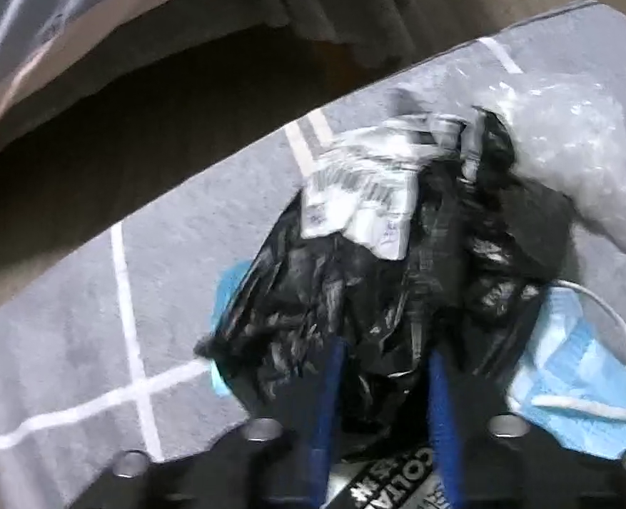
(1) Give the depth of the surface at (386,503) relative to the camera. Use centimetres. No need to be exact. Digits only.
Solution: 14
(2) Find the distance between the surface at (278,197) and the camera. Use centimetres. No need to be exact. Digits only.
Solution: 22
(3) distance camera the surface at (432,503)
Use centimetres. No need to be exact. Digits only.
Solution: 13
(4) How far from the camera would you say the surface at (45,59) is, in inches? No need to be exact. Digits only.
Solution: 14
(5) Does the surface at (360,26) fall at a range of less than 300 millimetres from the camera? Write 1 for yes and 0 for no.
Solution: 0
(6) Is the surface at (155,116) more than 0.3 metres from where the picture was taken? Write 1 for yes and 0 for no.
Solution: 1
